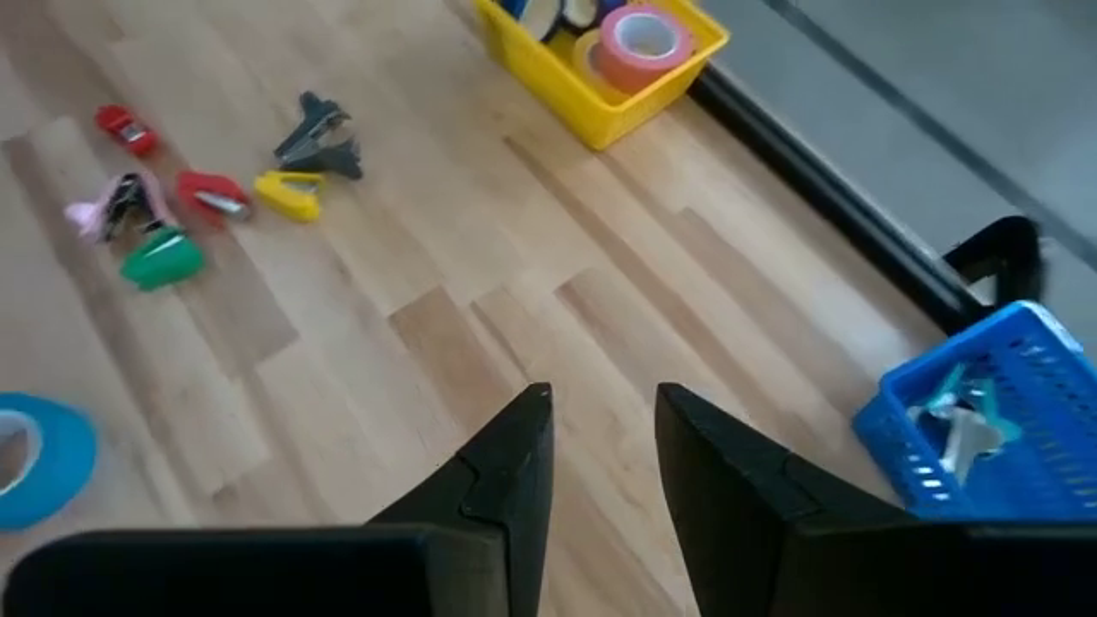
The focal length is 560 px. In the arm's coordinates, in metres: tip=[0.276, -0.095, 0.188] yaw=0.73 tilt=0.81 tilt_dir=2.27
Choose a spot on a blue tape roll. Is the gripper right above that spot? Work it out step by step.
Blue tape roll: pixel (47, 482)
Going straight down, the gripper lands at: (567, 510)
Offset right in the picture ≈ -0.248 m
Offset up in the picture ≈ 0.007 m
Picture right, in the arm's axes = (cos(yaw), sin(yaw)) = (cos(0.73), sin(0.73)) = (0.745, 0.667)
Picture up, in the arm's axes = (-sin(yaw), cos(yaw)) = (-0.667, 0.745)
Move = offset right * picture right + offset up * picture up = -0.248 * (0.745, 0.667) + 0.007 * (-0.667, 0.745) = (-0.189, -0.160) m
Target = tip + move = (0.276, -0.095) + (-0.189, -0.160) = (0.087, -0.255) m
Length of the move = sqrt((-0.189)^2 + (-0.160)^2) = 0.248 m
Lined up (within 0.02 m)? 0.248 >= 0.02, so no
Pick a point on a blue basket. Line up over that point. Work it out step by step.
Blue basket: pixel (1034, 482)
Going straight down, the gripper lands at: (567, 510)
Offset right in the picture ≈ 0.270 m
Offset up in the picture ≈ 0.018 m
Picture right, in the arm's axes = (cos(yaw), sin(yaw)) = (cos(0.73), sin(0.73)) = (0.745, 0.667)
Picture up, in the arm's axes = (-sin(yaw), cos(yaw)) = (-0.667, 0.745)
Move = offset right * picture right + offset up * picture up = 0.270 * (0.745, 0.667) + 0.018 * (-0.667, 0.745) = (0.189, 0.194) m
Target = tip + move = (0.276, -0.095) + (0.189, 0.194) = (0.465, 0.099) m
Length of the move = sqrt(0.189^2 + 0.194^2) = 0.271 m
Already lined up (within 0.02 m)? 0.271 >= 0.02, so no
